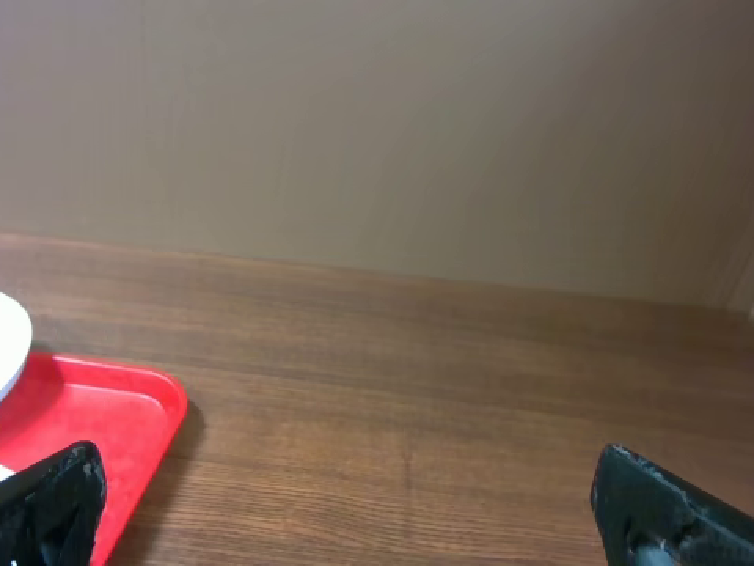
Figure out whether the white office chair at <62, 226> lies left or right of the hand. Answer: can't see any white office chair
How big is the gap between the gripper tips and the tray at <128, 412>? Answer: 310mm
